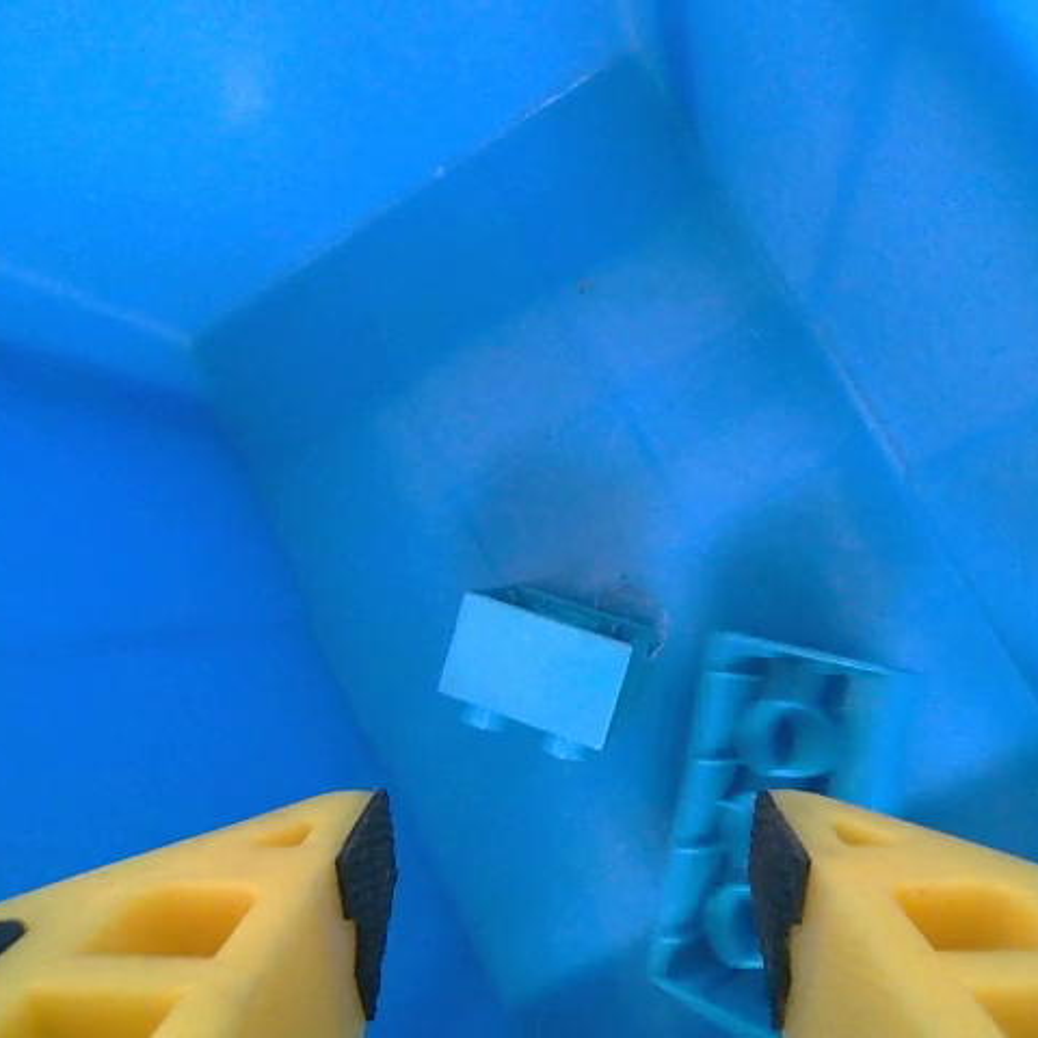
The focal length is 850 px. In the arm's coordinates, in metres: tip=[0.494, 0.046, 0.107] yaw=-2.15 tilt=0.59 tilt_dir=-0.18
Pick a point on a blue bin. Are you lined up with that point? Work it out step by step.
Blue bin: pixel (812, 323)
Spot straight below the gripper: (673, 715)
Error right in the image ≈ 0.030 m
Error up in the image ≈ 0.079 m
Image right, in the arm's axes = (cos(yaw), sin(yaw)) = (cos(-2.15), sin(-2.15)) = (-0.547, -0.837)
Image up, in the arm's axes = (-sin(yaw), cos(yaw)) = (0.837, -0.547)
Move = error right × image right + error up × image up = 0.030 × (-0.547, -0.837) + 0.079 × (0.837, -0.547) = (0.050, -0.068) m
Target = tip + move = (0.494, 0.046) + (0.050, -0.068) = (0.544, -0.022) m
Distance to move = √(0.050² + (-0.068)²) = 0.084 m
Lined up (within 0.02 m)? 0.084 ≥ 0.02, so no
